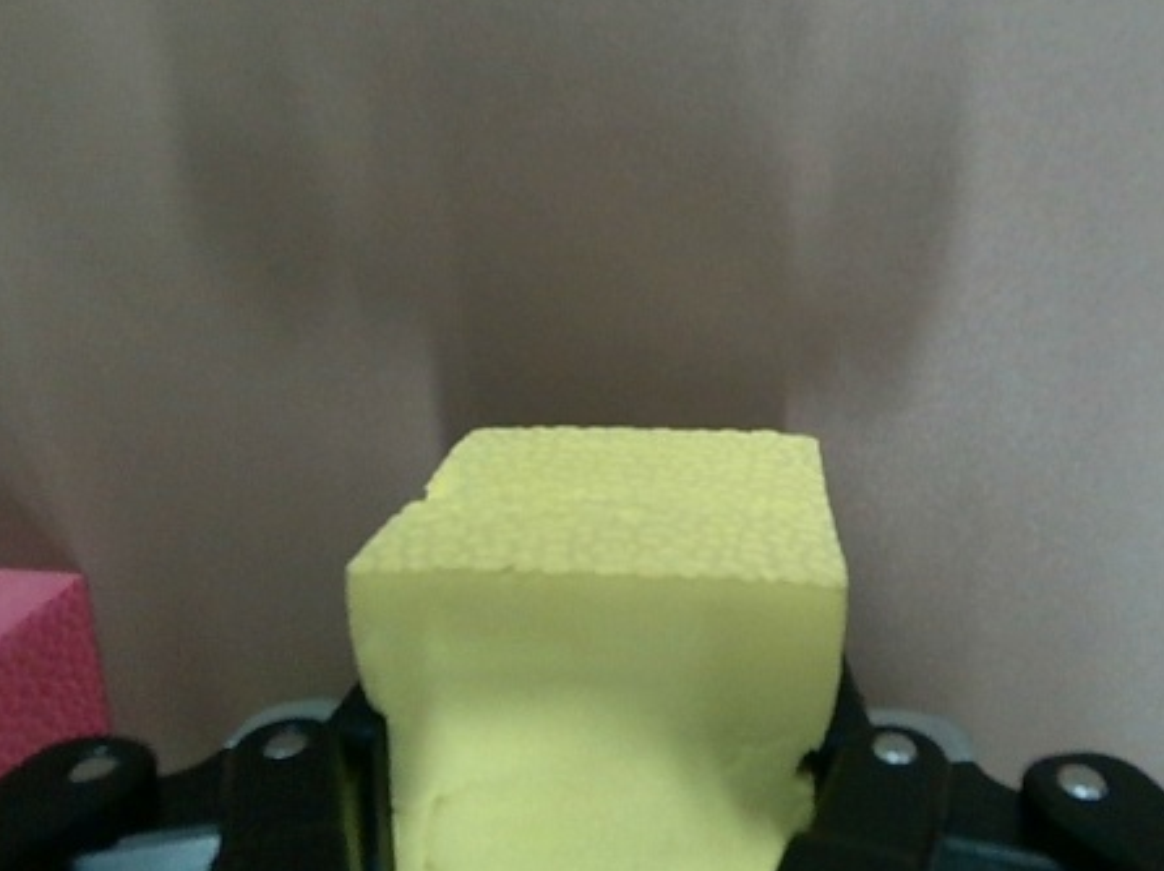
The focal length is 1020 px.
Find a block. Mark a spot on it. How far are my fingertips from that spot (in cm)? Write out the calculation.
Where the fingertips would meet: at (623, 690), depth ≈ 16.4 cm
Block: at (601, 621), depth ≈ 11.4 cm
Forward = object depth - fingertip depth = 11.4 - 16.4 = -5.0 cm
Right of the fingertips ≈ 0.1 cm
Down from the fingertips ≈ -2.7 cm
Total distance = √(forward² + right² + down²) = √((-5.0)² + 0.1² + (-2.7)²) = 5.7 cm
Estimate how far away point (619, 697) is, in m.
0.115
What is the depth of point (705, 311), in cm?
19.3
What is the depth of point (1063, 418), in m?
0.191
